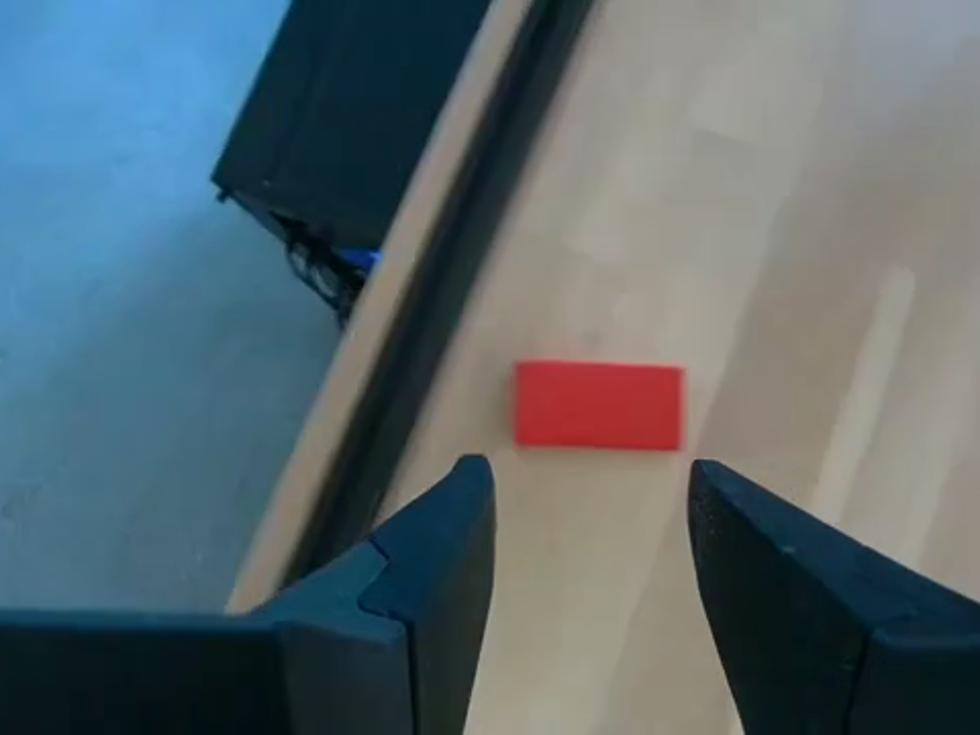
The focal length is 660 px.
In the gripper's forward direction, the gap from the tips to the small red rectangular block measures 120mm.
